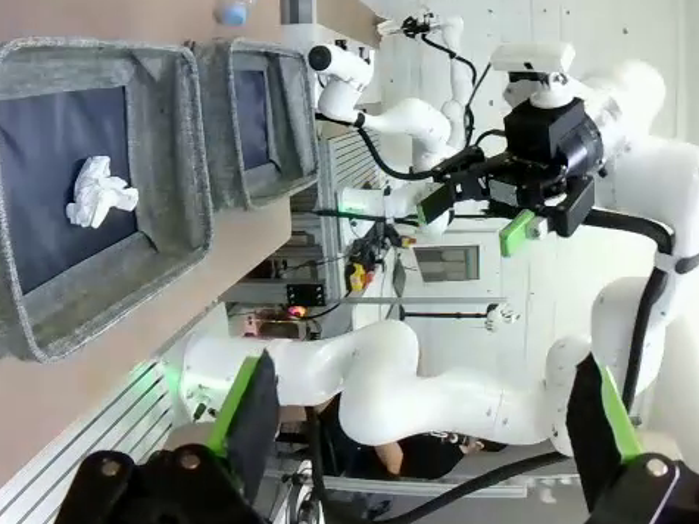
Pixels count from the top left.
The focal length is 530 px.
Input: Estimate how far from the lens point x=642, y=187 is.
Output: I'd say 508mm.
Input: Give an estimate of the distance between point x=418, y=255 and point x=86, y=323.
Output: It's about 2729mm.
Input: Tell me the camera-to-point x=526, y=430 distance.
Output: Depth: 763mm.
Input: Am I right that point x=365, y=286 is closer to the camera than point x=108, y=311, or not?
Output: no
